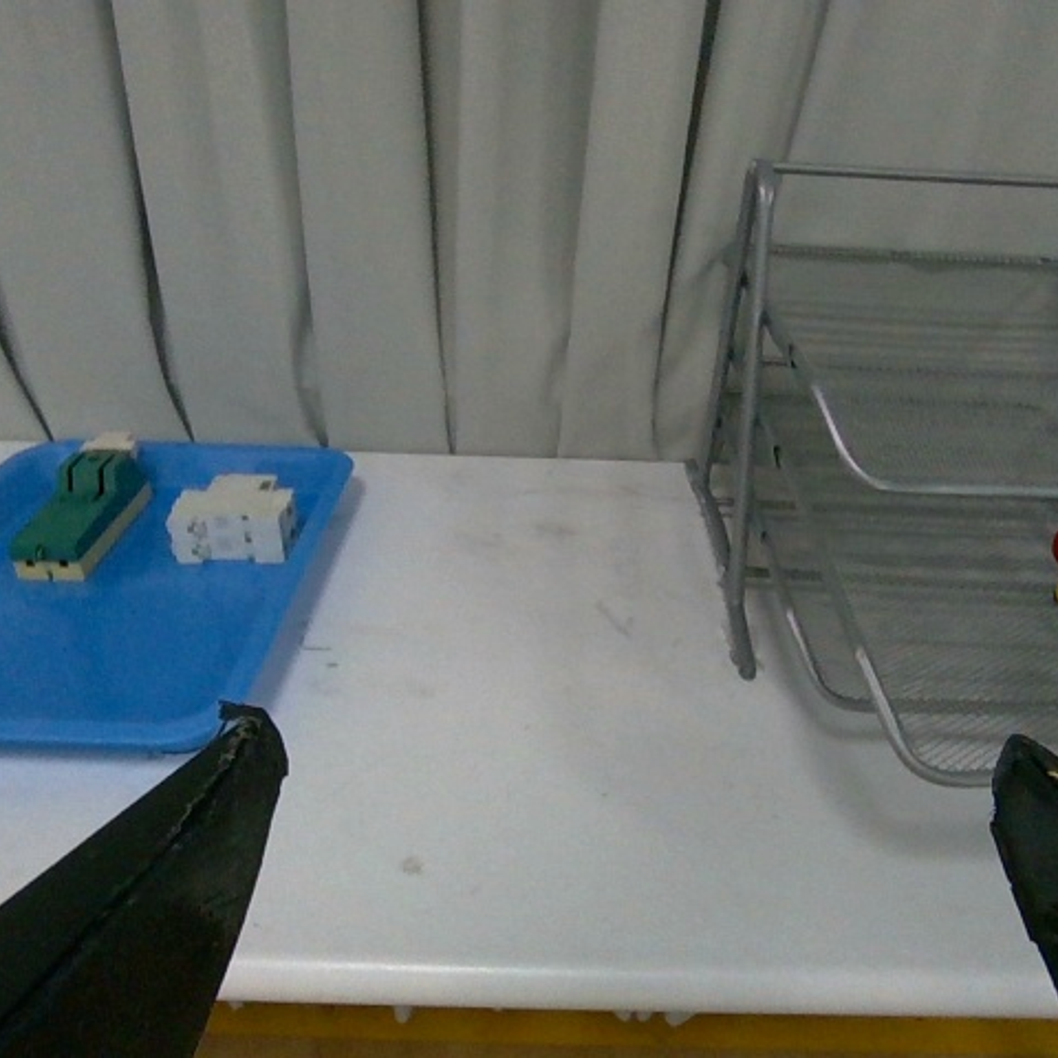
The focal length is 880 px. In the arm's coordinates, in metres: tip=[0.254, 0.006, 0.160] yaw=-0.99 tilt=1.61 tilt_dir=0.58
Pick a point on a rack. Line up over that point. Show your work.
Rack: pixel (898, 488)
Going straight down, the gripper lands: below the image
Offset right in the image: about 0.146 m
Offset up in the image: about 0.266 m
Image right, in the arm's axes = (cos(yaw), sin(yaw)) = (cos(-0.99), sin(-0.99)) = (0.549, -0.836)
Image up, in the arm's axes = (-sin(yaw), cos(yaw)) = (0.836, 0.549)
Move = offset right * image right + offset up * image up = 0.146 * (0.549, -0.836) + 0.266 * (0.836, 0.549) = (0.303, 0.024) m
Target = tip + move = (0.254, 0.006) + (0.303, 0.024) = (0.557, 0.030) m
Length of the move = sqrt(0.303^2 + 0.024^2) = 0.304 m
Lined up to begin with (within 0.02 m)? 0.304 >= 0.02, so no
